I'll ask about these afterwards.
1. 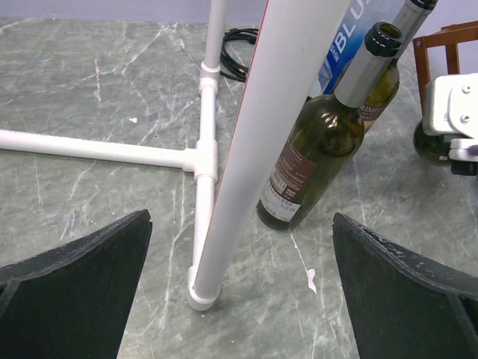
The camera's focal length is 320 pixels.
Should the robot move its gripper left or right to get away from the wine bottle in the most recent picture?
left

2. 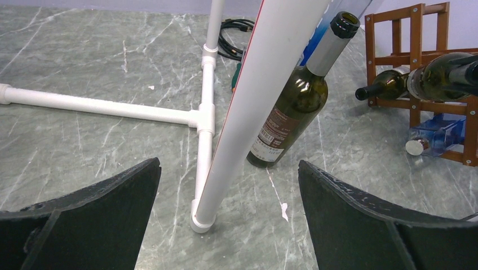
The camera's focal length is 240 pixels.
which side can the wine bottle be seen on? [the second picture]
right

